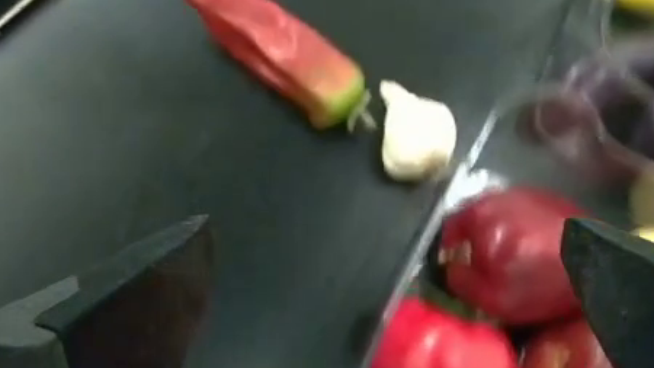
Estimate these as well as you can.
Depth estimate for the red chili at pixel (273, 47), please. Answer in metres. Around 0.270m
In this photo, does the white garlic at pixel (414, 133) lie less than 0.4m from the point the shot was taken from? Yep
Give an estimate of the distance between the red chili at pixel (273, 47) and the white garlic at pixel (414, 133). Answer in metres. Around 0.095m
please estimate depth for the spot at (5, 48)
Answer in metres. Around 0.301m
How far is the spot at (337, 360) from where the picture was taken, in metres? Around 0.269m
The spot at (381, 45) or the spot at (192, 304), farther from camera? The spot at (381, 45)
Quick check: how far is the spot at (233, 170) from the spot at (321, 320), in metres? Around 0.102m
